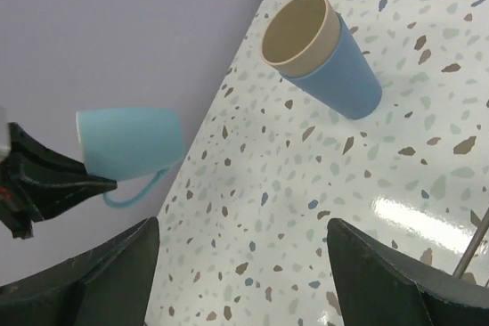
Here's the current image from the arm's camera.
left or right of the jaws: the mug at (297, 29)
Right.
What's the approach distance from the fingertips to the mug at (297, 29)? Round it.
Approx. 31 cm.
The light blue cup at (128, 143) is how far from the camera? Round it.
Approx. 36 cm.
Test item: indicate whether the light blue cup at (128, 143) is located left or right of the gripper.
Left.
